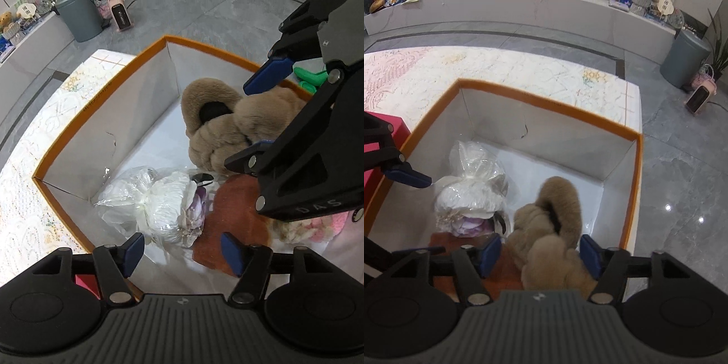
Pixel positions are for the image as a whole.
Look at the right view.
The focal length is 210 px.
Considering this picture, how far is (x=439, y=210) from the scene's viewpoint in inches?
7.59

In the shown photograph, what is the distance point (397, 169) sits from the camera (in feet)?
0.428

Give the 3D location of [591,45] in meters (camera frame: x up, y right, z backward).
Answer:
(0.924, 0.311, -1.185)

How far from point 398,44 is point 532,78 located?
1693mm

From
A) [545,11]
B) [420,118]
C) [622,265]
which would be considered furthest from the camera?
[545,11]

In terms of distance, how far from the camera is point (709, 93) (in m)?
0.830

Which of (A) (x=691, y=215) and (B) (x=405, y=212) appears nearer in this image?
(B) (x=405, y=212)

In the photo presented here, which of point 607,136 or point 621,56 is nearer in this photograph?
point 607,136

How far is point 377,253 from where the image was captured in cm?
8.9

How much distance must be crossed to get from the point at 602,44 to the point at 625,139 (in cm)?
141.3

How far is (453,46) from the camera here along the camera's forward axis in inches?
16.39

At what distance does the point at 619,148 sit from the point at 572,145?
0.185ft

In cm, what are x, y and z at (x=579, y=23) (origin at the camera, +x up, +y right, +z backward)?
(110.6, 23.9, -114.0)

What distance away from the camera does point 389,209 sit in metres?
0.158

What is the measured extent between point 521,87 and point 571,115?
201 mm

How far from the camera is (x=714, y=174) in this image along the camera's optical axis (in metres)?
0.844

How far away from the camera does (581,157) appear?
10.17 inches

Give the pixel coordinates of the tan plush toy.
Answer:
(553, 224)
